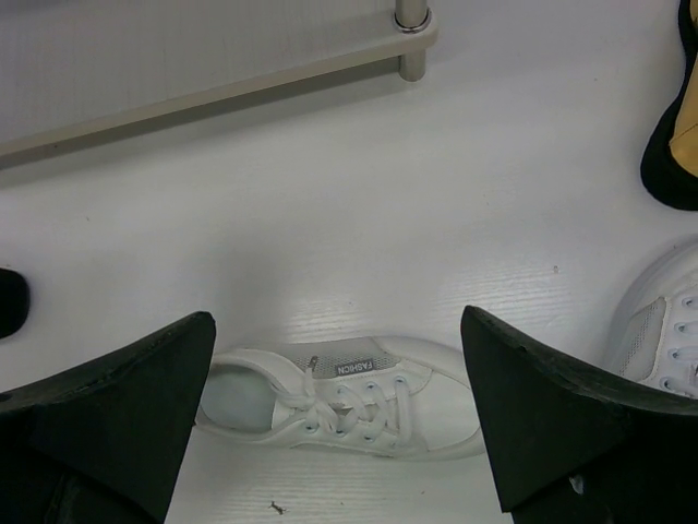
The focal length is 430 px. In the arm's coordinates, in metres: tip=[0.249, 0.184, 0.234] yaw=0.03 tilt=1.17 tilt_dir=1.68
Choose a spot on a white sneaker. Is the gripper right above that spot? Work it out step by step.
White sneaker: pixel (384, 395)
Going straight down, the gripper lands at: (386, 357)
Offset right in the image ≈ -0.001 m
Offset up in the image ≈ -0.026 m
Image right, in the arm's axes = (cos(yaw), sin(yaw)) = (cos(0.03), sin(0.03)) = (1.000, 0.030)
Image up, in the arm's axes = (-sin(yaw), cos(yaw)) = (-0.030, 1.000)
Move = offset right * image right + offset up * image up = -0.001 * (1.000, 0.030) + (-0.026) * (-0.030, 1.000) = (0.000, -0.026) m
New position = tip + move = (0.249, 0.184) + (0.000, -0.026) = (0.249, 0.158) m
Length of the move = sqrt(0.000^2 + (-0.026)^2) = 0.026 m
Lined up (within 0.02 m)? 0.026 >= 0.02, so no
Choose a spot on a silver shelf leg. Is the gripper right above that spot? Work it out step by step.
Silver shelf leg: pixel (412, 15)
Going straight down, the gripper lands at: (386, 357)
Offset right in the image ≈ 0.033 m
Offset up in the image ≈ 0.252 m
Image right, in the arm's axes = (cos(yaw), sin(yaw)) = (cos(0.03), sin(0.03)) = (1.000, 0.030)
Image up, in the arm's axes = (-sin(yaw), cos(yaw)) = (-0.030, 1.000)
Move = offset right * image right + offset up * image up = 0.033 * (1.000, 0.030) + 0.252 * (-0.030, 1.000) = (0.025, 0.253) m
New position = tip + move = (0.249, 0.184) + (0.025, 0.253) = (0.274, 0.437) m
Length of the move = sqrt(0.025^2 + 0.253^2) = 0.254 m
Lined up (within 0.02 m)? 0.254 >= 0.02, so no
